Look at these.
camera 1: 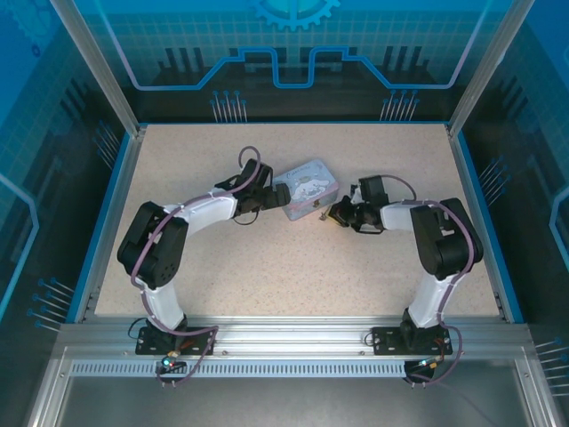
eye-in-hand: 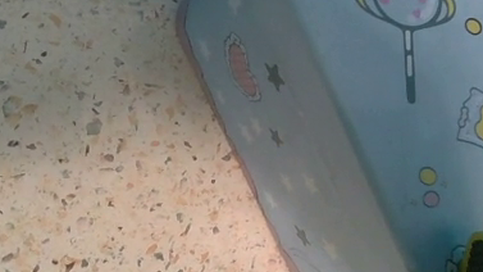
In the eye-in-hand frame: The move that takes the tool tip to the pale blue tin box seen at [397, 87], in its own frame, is thirty-three millimetres right, thirty millimetres up and twelve millimetres forward.
